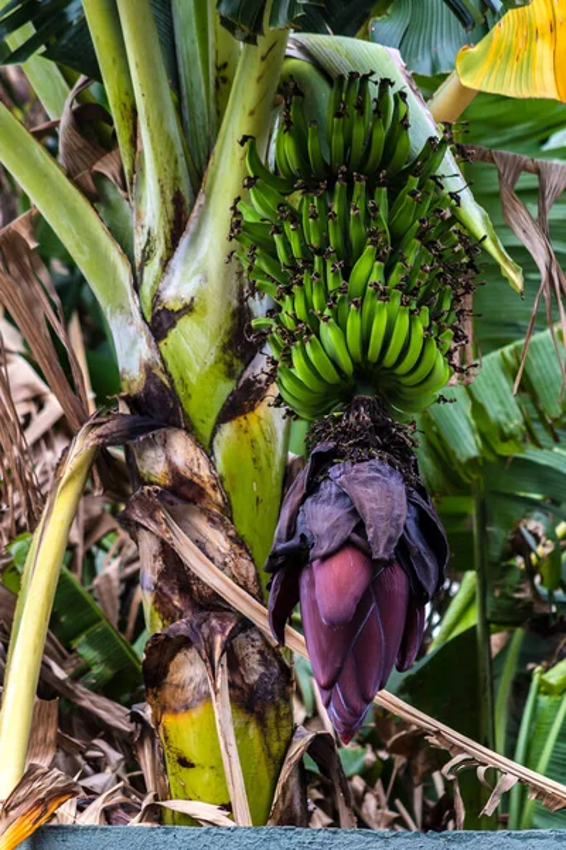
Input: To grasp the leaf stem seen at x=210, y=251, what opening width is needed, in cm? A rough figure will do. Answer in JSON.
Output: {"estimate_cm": 9}
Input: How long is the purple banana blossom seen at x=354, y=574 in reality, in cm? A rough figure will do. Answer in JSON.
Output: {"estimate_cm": 34}
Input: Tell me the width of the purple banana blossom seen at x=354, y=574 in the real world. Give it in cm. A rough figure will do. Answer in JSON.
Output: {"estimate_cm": 22}
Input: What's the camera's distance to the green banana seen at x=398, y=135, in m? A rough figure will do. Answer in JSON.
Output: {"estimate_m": 2.02}
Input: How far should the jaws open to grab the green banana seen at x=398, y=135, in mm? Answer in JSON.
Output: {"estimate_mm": 30}
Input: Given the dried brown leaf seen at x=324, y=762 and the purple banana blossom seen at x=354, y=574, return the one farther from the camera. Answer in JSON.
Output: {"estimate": "dried brown leaf"}
